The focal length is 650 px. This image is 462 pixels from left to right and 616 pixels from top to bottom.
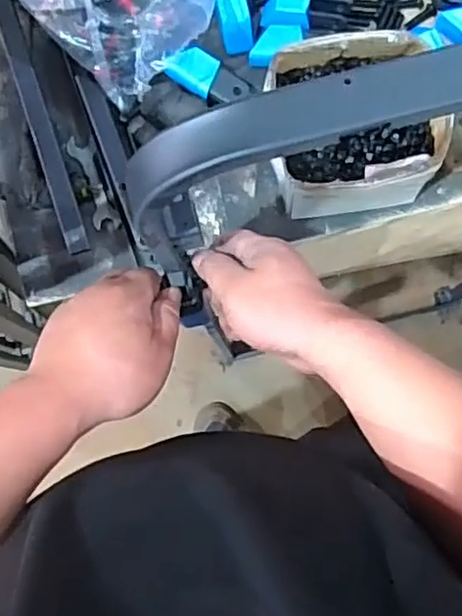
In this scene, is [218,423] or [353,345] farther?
[218,423]

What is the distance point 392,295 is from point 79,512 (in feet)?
3.666

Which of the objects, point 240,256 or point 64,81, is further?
point 64,81

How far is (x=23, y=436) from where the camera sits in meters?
0.388

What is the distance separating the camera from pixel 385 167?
22.18 inches

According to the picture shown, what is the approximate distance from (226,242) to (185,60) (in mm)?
221

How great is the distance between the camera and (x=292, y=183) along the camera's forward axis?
565 millimetres

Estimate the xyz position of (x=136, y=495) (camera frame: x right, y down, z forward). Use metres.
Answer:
(-0.052, 0.104, 0.360)

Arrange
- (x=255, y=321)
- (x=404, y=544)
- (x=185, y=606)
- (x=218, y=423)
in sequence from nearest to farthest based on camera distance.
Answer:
1. (x=185, y=606)
2. (x=404, y=544)
3. (x=255, y=321)
4. (x=218, y=423)

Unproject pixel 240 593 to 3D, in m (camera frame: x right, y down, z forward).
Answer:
(0.004, 0.123, 0.279)

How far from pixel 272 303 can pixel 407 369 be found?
104mm

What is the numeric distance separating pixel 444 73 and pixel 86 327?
26.1cm

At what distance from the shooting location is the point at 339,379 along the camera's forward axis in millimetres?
416

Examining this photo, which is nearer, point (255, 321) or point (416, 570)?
point (416, 570)

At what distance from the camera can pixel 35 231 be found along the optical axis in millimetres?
640

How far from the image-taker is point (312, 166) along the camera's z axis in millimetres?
596

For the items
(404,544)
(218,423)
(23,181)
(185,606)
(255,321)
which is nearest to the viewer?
(185,606)

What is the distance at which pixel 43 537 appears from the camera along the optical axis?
1.051 feet

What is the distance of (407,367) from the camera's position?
385 millimetres

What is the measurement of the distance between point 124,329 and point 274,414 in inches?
37.35

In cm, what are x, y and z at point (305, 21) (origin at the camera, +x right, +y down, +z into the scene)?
(7.2, -27.5, 61.5)

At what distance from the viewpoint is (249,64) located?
63.0 cm

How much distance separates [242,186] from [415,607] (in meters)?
0.446
